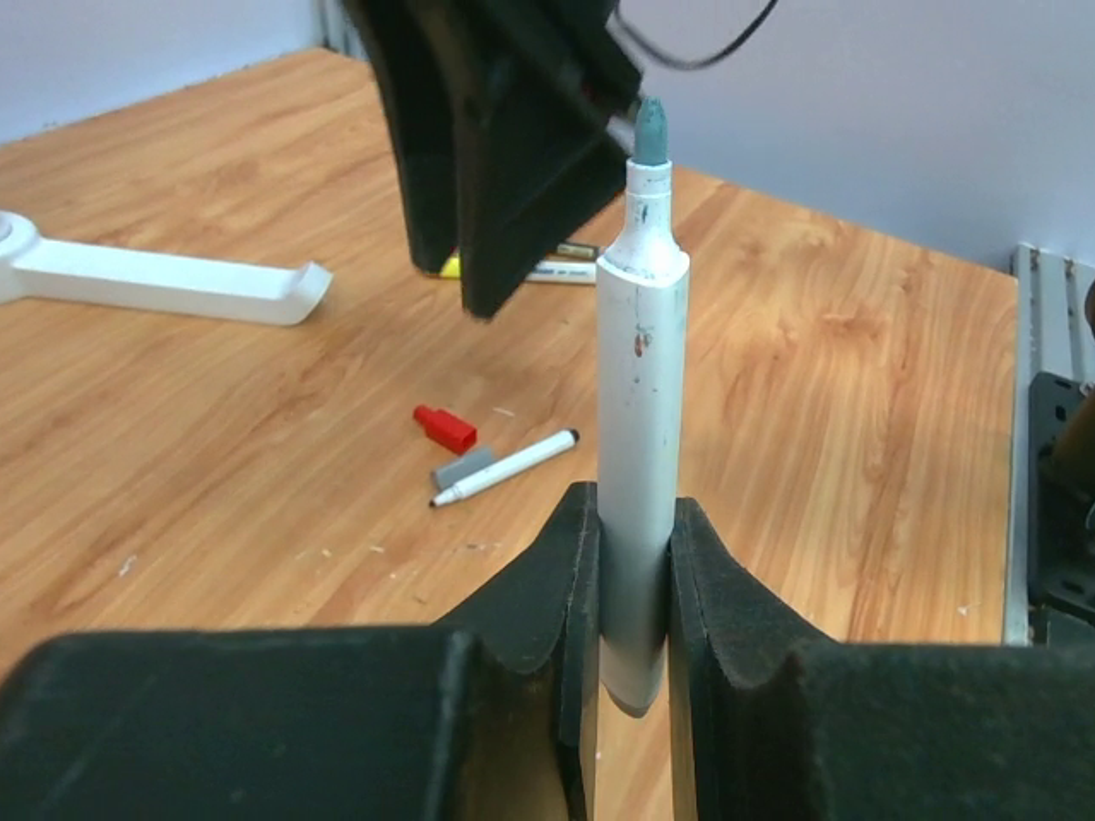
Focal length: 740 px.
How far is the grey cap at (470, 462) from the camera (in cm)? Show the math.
Physical size ~ 3.1 cm
Endpoints: (435, 481), (491, 452)
Size in pixels = sqrt((491 - 435)**2 + (481 - 452)**2) = 63 px
Distance = focal length * physical size / size in pixels = 740 * 3.1 / 63 = 36.4 cm
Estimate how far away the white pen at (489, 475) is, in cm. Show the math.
Physical size ~ 8.1 cm
Endpoints: (429, 504), (576, 435)
Size in pixels = sqrt((576 - 429)**2 + (504 - 435)**2) = 162 px
Distance = focal length * physical size / size in pixels = 740 * 8.1 / 162 = 37.0 cm
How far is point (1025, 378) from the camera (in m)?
0.50
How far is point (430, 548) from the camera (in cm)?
32.8
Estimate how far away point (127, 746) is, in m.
0.03
